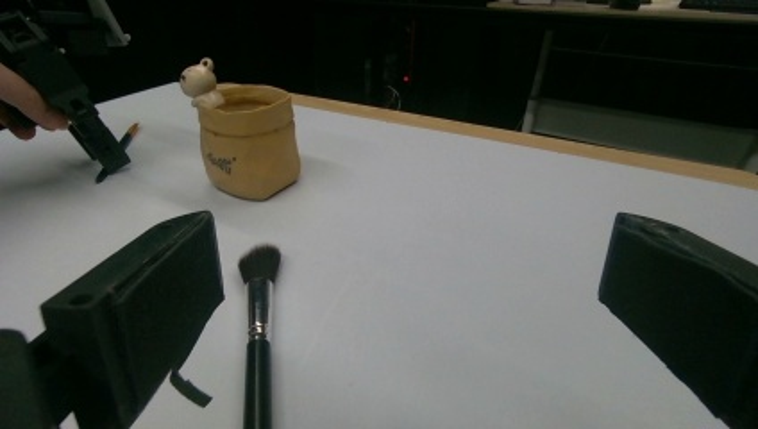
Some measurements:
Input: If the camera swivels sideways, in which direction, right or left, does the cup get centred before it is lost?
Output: Left.
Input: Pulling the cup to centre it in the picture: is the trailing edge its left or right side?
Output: Left.
